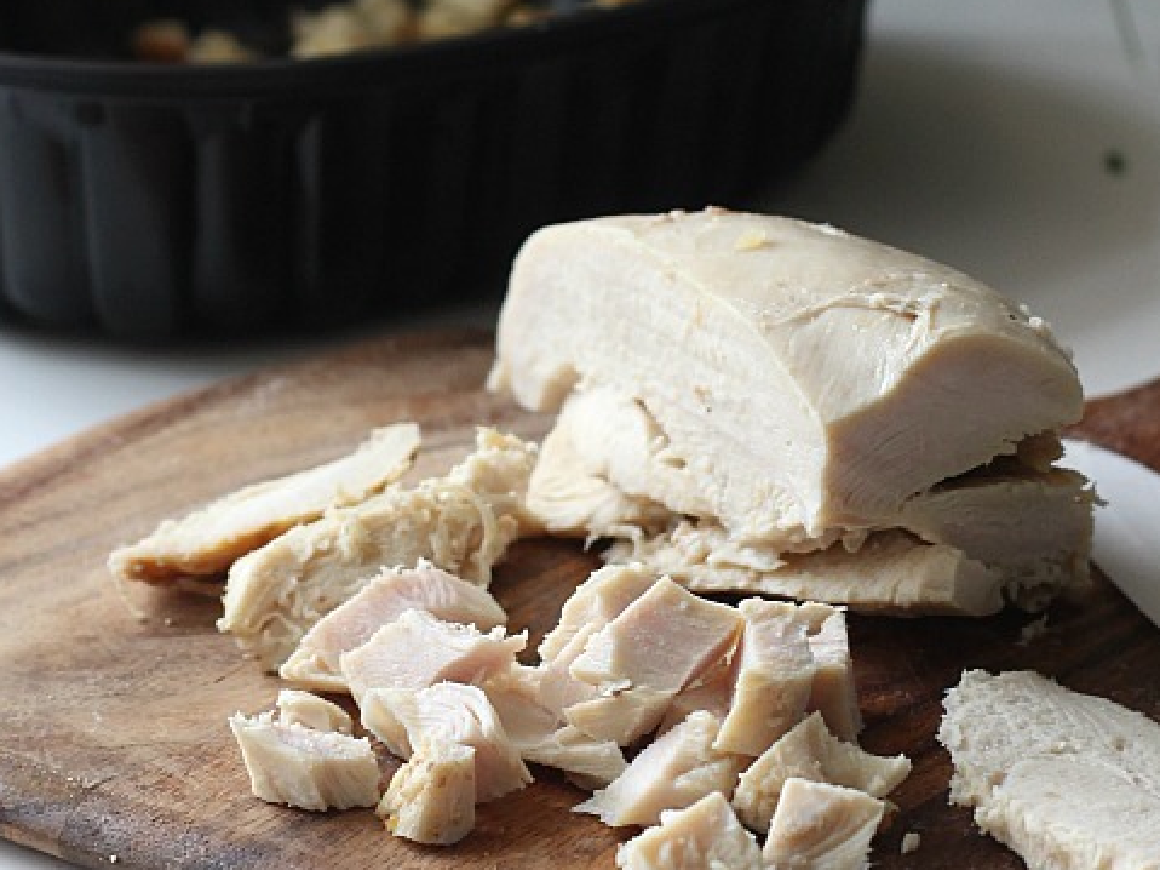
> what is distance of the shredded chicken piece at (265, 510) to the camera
About 811 mm.
